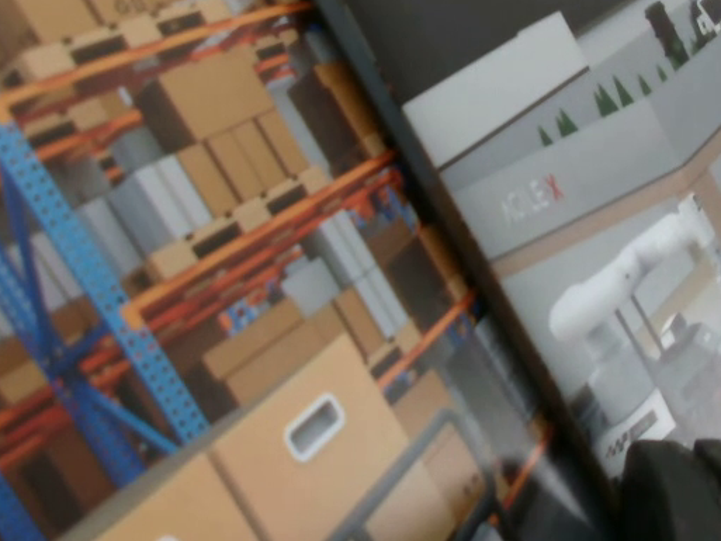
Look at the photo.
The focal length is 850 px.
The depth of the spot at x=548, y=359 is 0.117 m.
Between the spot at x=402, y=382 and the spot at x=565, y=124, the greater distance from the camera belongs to the spot at x=565, y=124.
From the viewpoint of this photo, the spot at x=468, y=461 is 0.106 m away.
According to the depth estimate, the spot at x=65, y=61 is 0.088 m from the camera.
